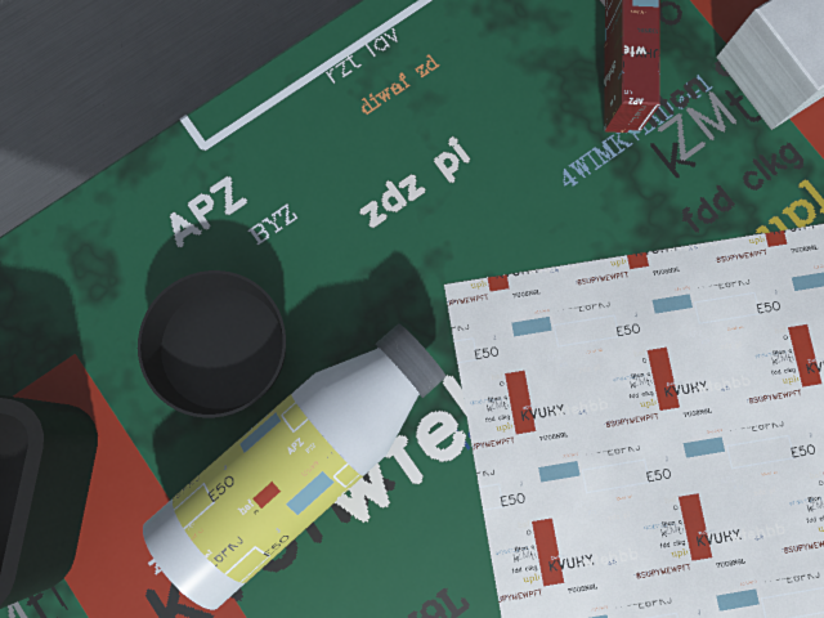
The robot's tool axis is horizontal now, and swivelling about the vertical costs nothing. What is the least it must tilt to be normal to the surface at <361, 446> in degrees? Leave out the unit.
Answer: 53
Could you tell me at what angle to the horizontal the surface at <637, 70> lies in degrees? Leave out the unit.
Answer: 0
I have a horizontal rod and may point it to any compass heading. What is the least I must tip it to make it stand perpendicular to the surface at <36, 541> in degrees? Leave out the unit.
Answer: 0
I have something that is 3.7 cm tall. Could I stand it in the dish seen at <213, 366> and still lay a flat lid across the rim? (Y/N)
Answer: N
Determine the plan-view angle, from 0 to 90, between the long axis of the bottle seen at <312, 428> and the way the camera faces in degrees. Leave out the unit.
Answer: 48
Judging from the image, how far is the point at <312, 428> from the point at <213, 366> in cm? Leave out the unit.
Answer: 6.8
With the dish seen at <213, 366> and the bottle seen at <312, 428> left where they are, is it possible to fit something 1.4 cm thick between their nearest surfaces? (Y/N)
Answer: N
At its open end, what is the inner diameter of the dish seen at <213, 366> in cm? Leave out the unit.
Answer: 5.9
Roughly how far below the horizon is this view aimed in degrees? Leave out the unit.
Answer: 81
